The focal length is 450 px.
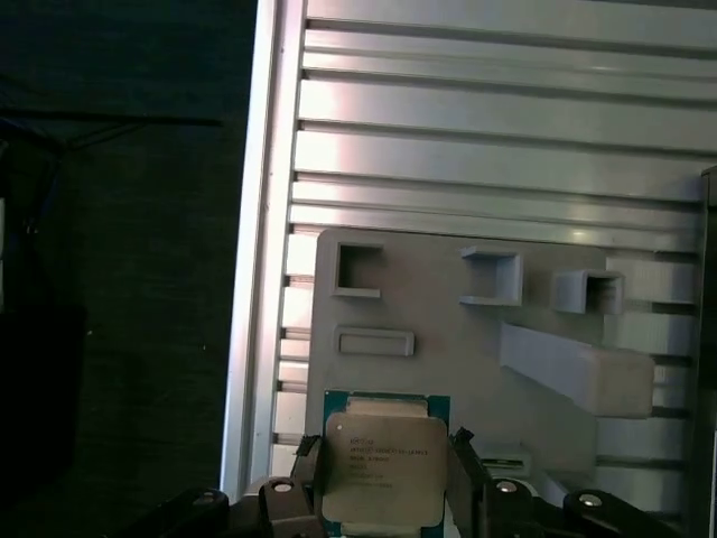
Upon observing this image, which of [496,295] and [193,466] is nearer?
[496,295]

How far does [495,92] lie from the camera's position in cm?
34.0

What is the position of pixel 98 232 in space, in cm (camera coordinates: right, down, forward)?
(-68.0, -11.2, 115.5)

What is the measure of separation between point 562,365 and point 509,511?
0.469 ft

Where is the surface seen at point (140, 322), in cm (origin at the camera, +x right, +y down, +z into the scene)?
(-56.2, 12.2, 114.6)

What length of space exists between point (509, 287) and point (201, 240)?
99.3 cm

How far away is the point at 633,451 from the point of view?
1.099 feet

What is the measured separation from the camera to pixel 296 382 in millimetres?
338

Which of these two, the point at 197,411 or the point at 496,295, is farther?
the point at 197,411

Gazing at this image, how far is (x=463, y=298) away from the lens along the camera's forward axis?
32.0 cm

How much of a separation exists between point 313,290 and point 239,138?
3.106 ft

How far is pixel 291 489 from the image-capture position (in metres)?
0.111

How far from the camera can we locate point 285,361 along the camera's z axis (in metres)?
0.337

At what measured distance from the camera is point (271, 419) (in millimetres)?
336

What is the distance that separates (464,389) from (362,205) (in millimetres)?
158

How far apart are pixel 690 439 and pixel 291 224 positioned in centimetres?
33.7

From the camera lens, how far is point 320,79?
0.345 meters

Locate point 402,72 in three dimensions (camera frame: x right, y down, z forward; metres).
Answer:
(0.035, -0.156, 0.340)

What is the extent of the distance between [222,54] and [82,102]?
15.63 inches

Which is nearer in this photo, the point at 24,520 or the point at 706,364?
the point at 706,364

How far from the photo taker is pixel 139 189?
115.6cm
